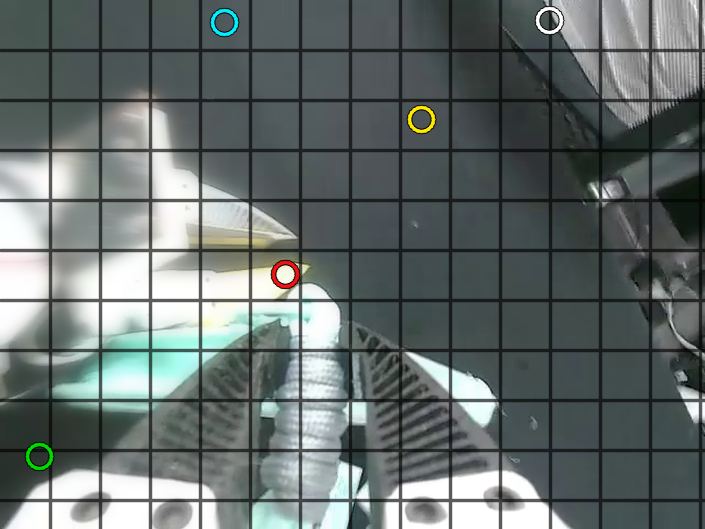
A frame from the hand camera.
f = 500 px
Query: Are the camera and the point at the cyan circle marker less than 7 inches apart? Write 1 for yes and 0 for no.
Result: 0
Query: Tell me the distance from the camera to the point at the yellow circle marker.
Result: 17.9 inches
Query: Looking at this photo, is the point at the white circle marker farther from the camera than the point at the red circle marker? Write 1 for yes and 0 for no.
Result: 1
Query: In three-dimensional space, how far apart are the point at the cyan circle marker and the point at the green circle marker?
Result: 13.5 inches
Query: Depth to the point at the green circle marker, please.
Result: 11.3 inches
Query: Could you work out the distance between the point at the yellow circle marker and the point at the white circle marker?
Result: 9.7 inches
